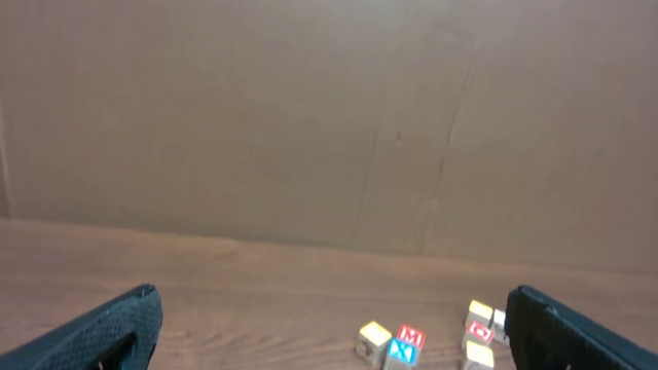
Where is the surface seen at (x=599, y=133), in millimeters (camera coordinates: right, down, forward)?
(546, -107, 669)

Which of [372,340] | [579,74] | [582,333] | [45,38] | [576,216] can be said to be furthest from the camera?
[576,216]

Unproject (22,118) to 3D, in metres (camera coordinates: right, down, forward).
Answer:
(-0.513, -0.112, 0.550)

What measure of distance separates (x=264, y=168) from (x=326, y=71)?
203 millimetres

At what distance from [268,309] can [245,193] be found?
240 millimetres

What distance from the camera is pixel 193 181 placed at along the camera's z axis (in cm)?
60.8

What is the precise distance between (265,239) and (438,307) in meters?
0.336

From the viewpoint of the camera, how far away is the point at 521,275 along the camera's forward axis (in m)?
0.673

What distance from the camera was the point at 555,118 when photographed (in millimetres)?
648

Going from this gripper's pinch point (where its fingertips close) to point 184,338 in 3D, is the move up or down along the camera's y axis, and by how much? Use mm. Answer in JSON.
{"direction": "down", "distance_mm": 143}

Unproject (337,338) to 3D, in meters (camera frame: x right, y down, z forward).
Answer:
(0.009, 0.195, 0.425)

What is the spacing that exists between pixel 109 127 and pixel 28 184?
0.185 metres

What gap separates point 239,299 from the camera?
0.467 meters

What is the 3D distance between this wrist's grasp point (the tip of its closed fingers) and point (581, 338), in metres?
0.059

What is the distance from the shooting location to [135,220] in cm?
62.0

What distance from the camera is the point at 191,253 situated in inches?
22.13

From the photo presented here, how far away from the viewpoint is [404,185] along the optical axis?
25.73 inches

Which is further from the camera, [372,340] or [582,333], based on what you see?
[372,340]

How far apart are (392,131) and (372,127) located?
0.038 meters

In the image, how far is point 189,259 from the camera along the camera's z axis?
0.541 meters

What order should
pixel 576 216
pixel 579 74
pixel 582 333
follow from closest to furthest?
1. pixel 582 333
2. pixel 579 74
3. pixel 576 216

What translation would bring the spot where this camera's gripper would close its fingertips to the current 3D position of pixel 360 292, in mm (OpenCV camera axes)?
(49, 136, 437)

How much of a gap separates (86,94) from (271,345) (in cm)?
50.1

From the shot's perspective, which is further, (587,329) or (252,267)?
(252,267)

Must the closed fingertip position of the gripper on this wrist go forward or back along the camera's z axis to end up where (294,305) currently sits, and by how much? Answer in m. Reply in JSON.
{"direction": "forward", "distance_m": 0.379}

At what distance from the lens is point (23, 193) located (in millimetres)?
589

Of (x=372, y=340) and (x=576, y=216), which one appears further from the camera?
(x=576, y=216)
